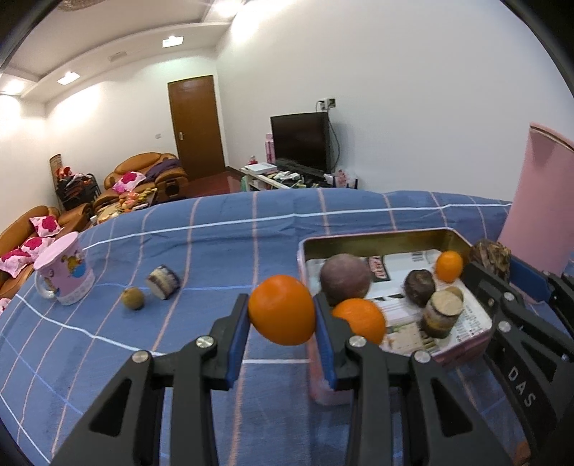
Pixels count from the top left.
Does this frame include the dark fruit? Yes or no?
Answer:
Yes
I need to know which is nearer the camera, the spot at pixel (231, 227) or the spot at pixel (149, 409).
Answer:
The spot at pixel (149, 409)
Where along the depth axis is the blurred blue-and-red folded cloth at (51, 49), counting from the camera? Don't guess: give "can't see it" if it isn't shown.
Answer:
can't see it
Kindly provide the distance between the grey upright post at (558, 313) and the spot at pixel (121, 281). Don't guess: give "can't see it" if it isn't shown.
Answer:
can't see it
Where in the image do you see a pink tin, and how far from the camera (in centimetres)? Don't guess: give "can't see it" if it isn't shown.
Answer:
(373, 239), 22.7 cm
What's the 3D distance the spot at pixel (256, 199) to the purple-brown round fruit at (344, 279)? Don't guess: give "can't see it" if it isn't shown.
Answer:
17.2 cm
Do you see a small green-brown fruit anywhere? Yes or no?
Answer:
Yes
